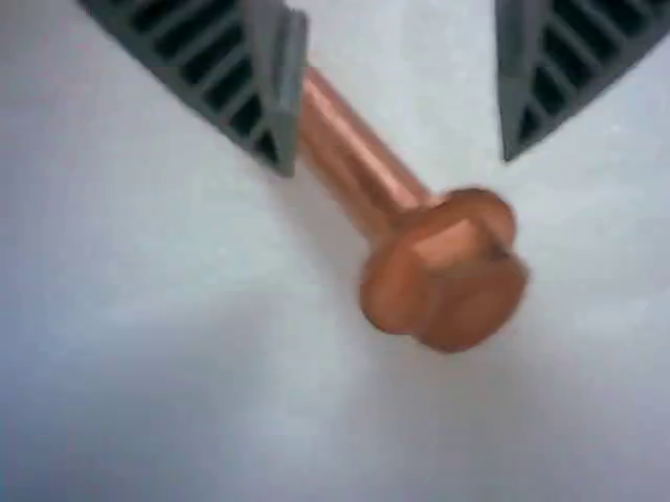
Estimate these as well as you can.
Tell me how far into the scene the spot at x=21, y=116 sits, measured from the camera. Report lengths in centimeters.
It's 13.1 centimetres away.
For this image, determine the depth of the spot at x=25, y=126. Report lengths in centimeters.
Its depth is about 13.2 centimetres.
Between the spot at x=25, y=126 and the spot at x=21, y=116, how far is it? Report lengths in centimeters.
The distance is about 0.3 centimetres.
